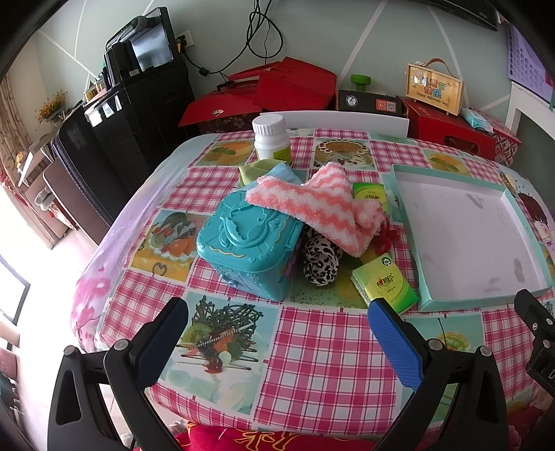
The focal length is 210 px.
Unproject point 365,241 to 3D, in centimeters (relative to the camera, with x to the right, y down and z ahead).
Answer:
(9.1, 0.3, 20.4)

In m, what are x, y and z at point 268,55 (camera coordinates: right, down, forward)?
(-0.031, -0.691, 0.580)

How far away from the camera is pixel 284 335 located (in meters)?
0.192

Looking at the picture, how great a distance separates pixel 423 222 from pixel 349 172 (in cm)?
15.4

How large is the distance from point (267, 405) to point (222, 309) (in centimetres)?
11.4

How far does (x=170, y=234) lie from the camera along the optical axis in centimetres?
29.9

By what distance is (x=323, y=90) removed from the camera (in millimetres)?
449

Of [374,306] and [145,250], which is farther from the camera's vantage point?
[145,250]

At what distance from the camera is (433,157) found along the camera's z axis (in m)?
0.345

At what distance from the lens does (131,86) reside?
1.365 feet

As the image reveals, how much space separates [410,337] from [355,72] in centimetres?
85.7

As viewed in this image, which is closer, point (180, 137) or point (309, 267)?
point (309, 267)

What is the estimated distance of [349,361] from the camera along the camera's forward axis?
164mm

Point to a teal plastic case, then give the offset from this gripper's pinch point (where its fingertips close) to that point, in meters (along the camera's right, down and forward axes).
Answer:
[248, 246], offset (-0.021, -0.029, 0.029)

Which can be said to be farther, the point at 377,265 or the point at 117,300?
the point at 117,300

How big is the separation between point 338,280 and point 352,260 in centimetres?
3.1

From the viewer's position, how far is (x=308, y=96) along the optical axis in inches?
17.89

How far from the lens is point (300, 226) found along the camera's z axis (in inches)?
6.93
